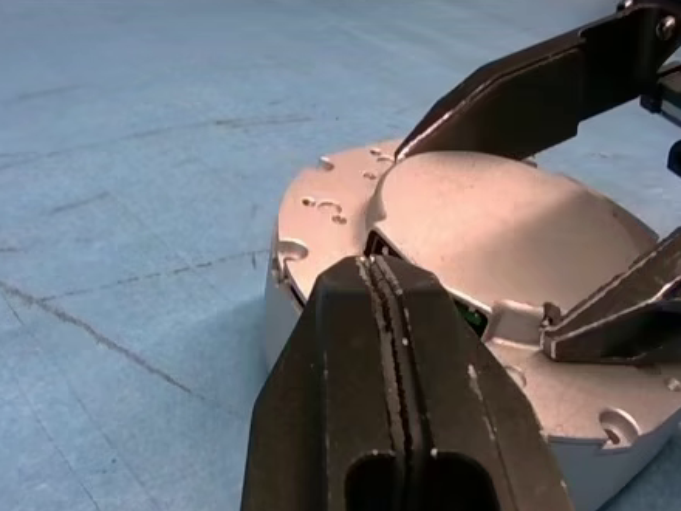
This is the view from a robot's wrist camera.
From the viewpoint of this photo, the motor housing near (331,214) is 13.6 centimeters away.
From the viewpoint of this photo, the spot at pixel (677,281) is 9.8 centimeters away.
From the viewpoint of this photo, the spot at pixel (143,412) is 12.9 centimeters away.
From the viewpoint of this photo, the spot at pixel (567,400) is 10.3 centimeters away.
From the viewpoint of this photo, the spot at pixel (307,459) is 6.2 centimeters away.
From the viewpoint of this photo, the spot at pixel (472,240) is 12.1 centimeters away.
